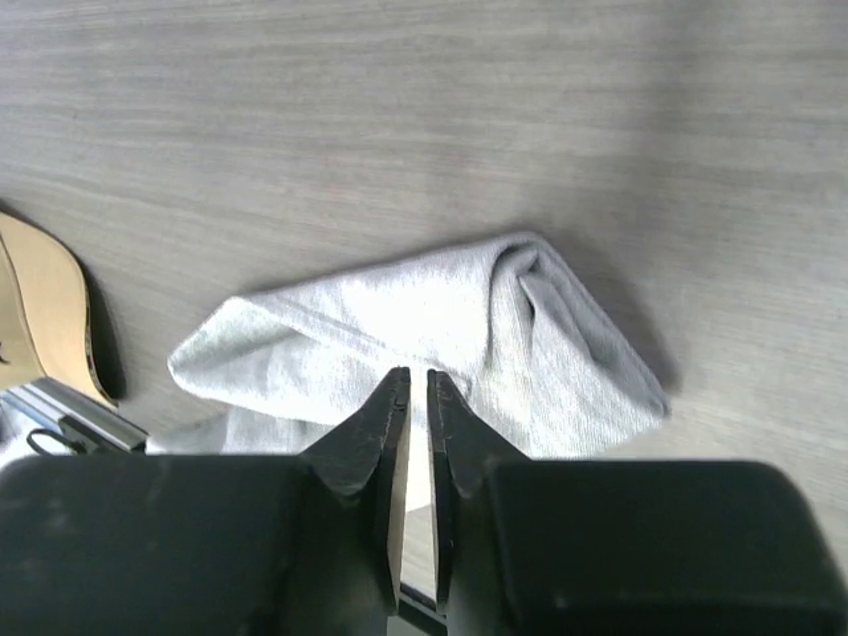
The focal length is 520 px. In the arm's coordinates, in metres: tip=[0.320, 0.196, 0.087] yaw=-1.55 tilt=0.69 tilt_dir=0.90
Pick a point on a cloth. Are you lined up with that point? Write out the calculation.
Cloth: at (496, 312)
Where the gripper would land if it went straight down: (489, 319)
Gap right in the picture ≈ 0.002 m
Gap up in the picture ≈ 0.003 m
Picture right, in the arm's axes = (cos(yaw), sin(yaw)) = (cos(-1.55), sin(-1.55)) = (0.021, -1.000)
Picture up, in the arm's axes = (-sin(yaw), cos(yaw)) = (1.000, 0.021)
Move = gap right · picture right + gap up · picture up = 0.002 · (0.021, -1.000) + 0.003 · (1.000, 0.021) = (0.003, -0.002) m
Target = tip + move = (0.320, 0.196) + (0.003, -0.002) = (0.323, 0.194) m
Length of the move = √(0.003² + (-0.002)²) = 0.004 m
Lined up (within 0.02 m)? 0.004 < 0.02, so yes
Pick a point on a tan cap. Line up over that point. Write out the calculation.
Tan cap: at (45, 331)
Where the gripper would land if it went straight down: (489, 319)
Gap right in the picture ≈ -0.382 m
Gap up in the picture ≈ -0.113 m
Picture right, in the arm's axes = (cos(yaw), sin(yaw)) = (cos(-1.55), sin(-1.55)) = (0.021, -1.000)
Picture up, in the arm's axes = (-sin(yaw), cos(yaw)) = (1.000, 0.021)
Move = gap right · picture right + gap up · picture up = -0.382 · (0.021, -1.000) + (-0.113) · (1.000, 0.021) = (-0.121, 0.380) m
Target = tip + move = (0.320, 0.196) + (-0.121, 0.380) = (0.199, 0.576) m
Length of the move = √((-0.121)² + 0.380²) = 0.399 m
Lined up before the move (within 0.02 m)? 0.399 ≥ 0.02, so no
